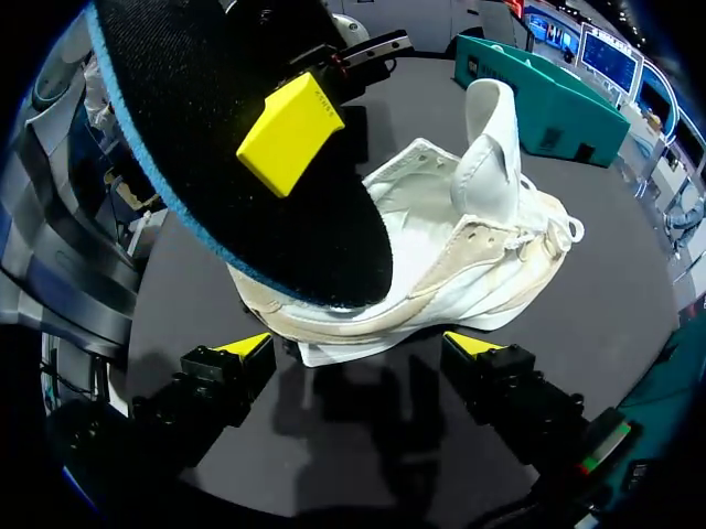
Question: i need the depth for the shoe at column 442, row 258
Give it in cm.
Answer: ~10 centimeters

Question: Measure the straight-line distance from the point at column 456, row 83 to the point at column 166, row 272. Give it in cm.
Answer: ~72 centimeters

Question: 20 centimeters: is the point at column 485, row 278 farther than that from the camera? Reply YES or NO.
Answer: NO

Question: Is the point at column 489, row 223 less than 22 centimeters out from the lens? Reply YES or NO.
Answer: YES

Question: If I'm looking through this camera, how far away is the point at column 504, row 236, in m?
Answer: ~0.10 meters

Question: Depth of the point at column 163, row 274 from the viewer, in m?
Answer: ~0.24 meters

